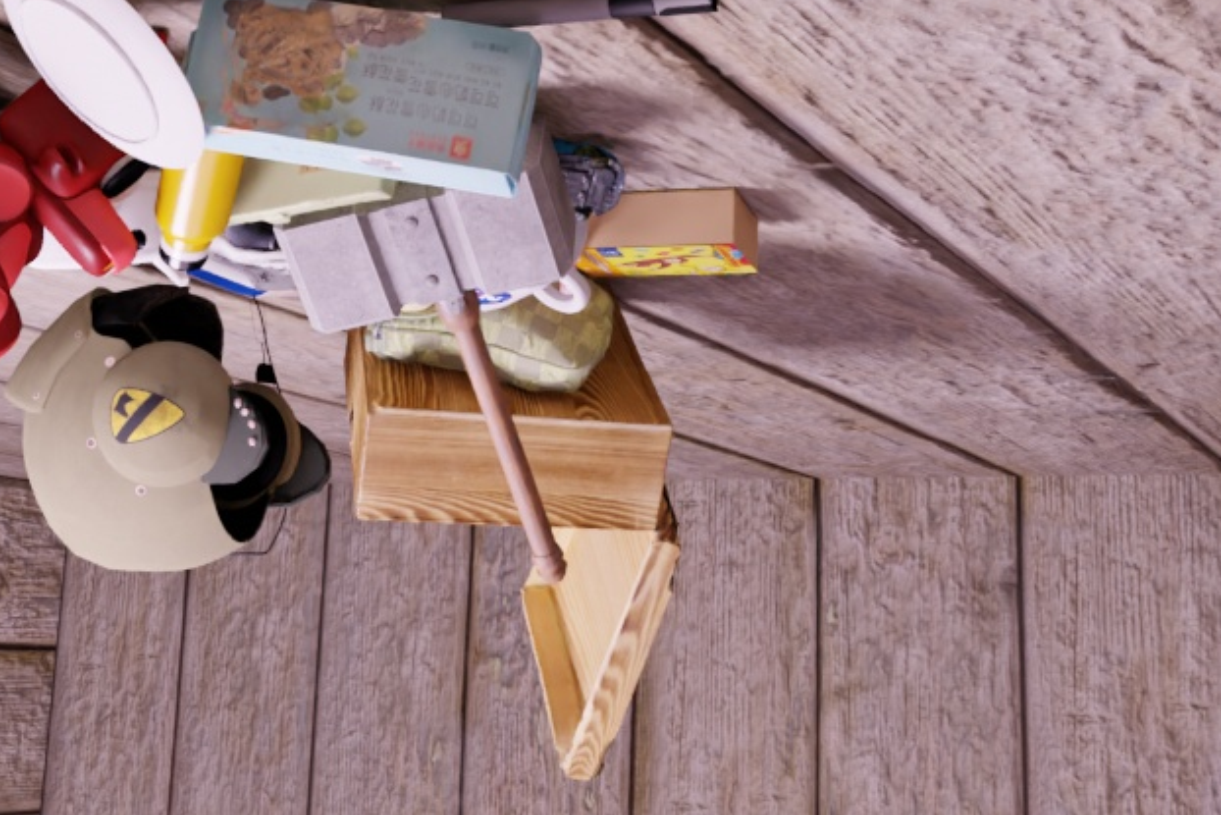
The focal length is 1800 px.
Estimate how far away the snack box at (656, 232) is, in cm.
128.9
